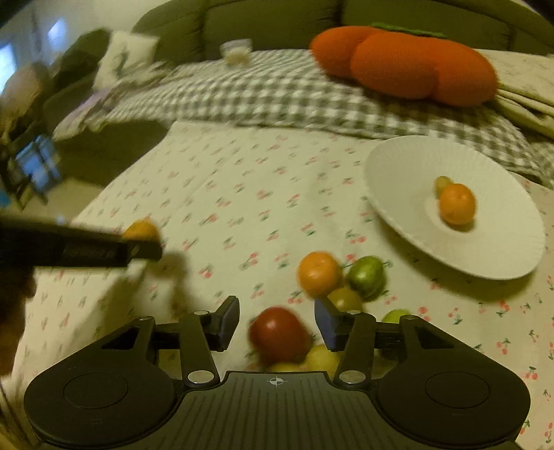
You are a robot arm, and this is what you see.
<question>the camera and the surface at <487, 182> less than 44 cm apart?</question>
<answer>Yes</answer>
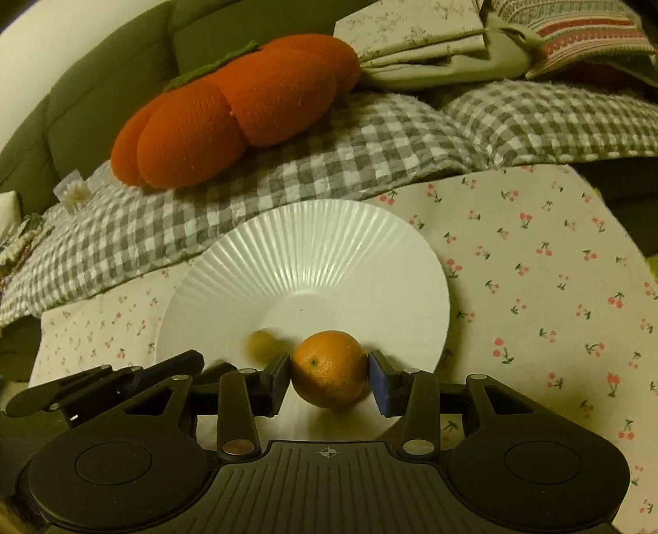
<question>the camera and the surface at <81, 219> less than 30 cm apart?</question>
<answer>No</answer>
